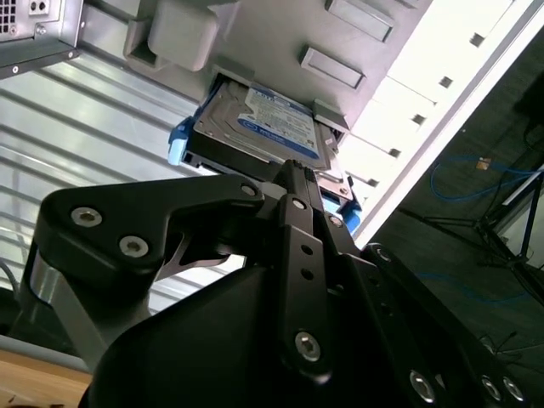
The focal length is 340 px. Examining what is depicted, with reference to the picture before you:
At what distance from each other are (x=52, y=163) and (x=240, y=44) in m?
0.249

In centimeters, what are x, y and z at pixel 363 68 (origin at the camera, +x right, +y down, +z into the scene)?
(8.2, -11.9, 29.7)

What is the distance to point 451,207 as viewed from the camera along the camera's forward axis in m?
1.313

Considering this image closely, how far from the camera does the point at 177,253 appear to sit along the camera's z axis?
0.099m

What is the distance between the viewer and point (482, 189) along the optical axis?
4.160 ft

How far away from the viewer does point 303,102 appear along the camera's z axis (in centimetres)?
31.6

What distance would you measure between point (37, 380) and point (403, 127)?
0.971 meters

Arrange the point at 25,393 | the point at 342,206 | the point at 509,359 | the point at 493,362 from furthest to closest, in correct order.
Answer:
the point at 509,359 → the point at 25,393 → the point at 342,206 → the point at 493,362

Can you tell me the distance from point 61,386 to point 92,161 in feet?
2.440

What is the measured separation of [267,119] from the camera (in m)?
0.237

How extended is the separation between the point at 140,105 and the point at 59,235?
0.296 meters

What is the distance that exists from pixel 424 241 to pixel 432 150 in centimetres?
117.2

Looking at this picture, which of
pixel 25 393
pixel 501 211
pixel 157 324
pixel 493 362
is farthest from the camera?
pixel 501 211

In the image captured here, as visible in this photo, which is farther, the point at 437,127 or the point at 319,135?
the point at 437,127

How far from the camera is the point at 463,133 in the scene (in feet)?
3.797

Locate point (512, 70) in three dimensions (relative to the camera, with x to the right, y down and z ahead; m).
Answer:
(0.755, -0.413, 1.039)

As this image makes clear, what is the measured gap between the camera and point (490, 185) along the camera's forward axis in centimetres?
125.7

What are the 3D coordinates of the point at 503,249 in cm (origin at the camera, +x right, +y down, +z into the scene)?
(75.2, 15.3, 107.8)

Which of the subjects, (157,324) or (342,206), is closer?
(157,324)

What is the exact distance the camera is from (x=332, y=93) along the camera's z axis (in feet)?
1.017

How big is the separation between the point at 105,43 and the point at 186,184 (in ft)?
0.896

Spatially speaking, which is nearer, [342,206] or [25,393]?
[342,206]

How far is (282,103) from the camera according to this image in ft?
0.937
